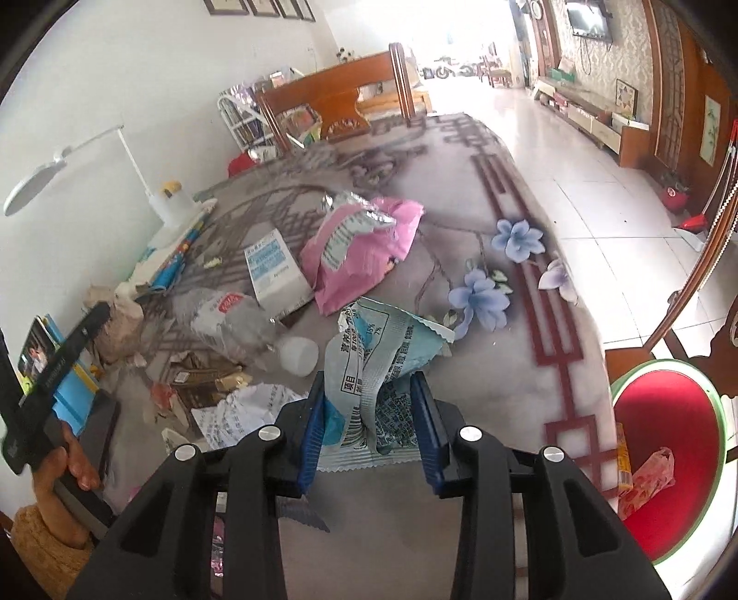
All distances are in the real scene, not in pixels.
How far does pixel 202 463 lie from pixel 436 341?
0.305 ft

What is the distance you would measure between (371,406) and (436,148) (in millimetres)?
464

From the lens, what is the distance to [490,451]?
2.63 inches

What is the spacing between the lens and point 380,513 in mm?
153

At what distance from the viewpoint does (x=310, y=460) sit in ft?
0.252

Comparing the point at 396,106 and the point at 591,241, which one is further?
the point at 396,106

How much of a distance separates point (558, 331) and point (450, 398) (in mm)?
102

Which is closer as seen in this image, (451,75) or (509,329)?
(509,329)

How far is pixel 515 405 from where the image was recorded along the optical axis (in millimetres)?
169

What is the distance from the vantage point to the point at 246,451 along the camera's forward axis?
66mm

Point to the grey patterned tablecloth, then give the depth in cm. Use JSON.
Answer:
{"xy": [485, 369], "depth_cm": 19.2}

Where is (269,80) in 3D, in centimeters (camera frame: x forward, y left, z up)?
(104.3, 52.1, 120.8)

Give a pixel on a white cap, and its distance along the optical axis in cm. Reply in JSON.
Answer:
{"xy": [298, 355], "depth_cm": 21.5}

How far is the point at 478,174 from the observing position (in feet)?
1.118

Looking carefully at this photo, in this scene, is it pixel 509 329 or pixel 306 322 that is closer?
pixel 509 329

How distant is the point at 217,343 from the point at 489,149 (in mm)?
473

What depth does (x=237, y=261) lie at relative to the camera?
39.0 cm

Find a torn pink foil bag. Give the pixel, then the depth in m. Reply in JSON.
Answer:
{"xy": [365, 249], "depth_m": 0.235}

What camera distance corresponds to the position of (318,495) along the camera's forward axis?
0.561 ft

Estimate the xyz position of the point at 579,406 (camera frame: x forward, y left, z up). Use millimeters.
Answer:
(149, -146, -66)
